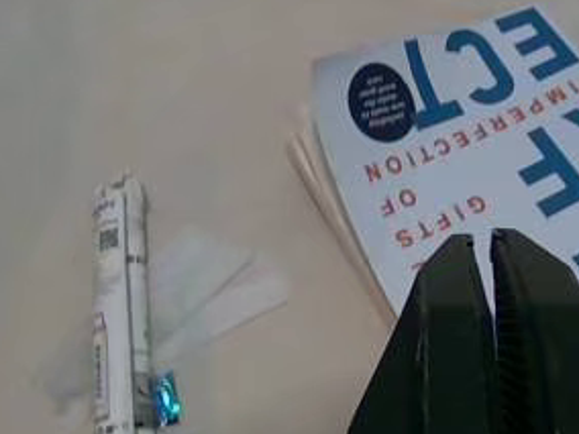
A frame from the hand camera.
> Which has the lower depth value, the tube located at (125, 375) or the spot at pixel (235, 29)?
tube located at (125, 375)
> Guess how far the spot at pixel (433, 237) is from the lens. Answer in millimetres.
340
> Quick one: depth of the spot at pixel (21, 349), in millimetres?
398
